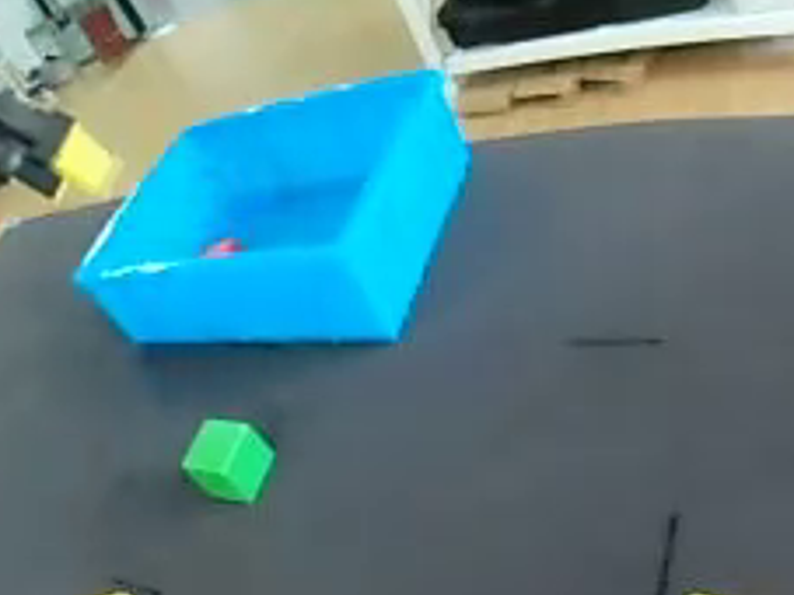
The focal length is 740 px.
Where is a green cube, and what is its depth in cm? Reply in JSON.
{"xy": [229, 460], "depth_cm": 35.4}
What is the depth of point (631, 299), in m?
0.360
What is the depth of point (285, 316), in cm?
41.4
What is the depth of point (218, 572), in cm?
34.6
